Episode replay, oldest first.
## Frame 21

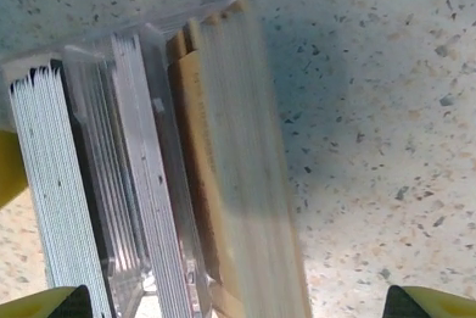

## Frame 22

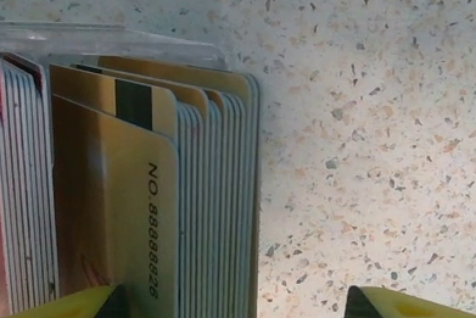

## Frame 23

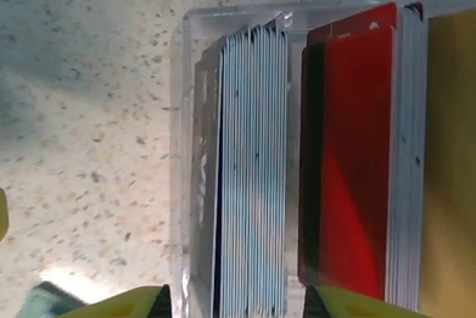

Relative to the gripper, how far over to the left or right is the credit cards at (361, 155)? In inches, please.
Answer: right by 1.4 in
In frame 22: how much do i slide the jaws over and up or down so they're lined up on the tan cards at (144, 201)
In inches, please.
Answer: left by 0.6 in, then up by 1.0 in
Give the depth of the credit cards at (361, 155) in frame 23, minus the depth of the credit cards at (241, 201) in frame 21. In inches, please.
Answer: 1.0 in
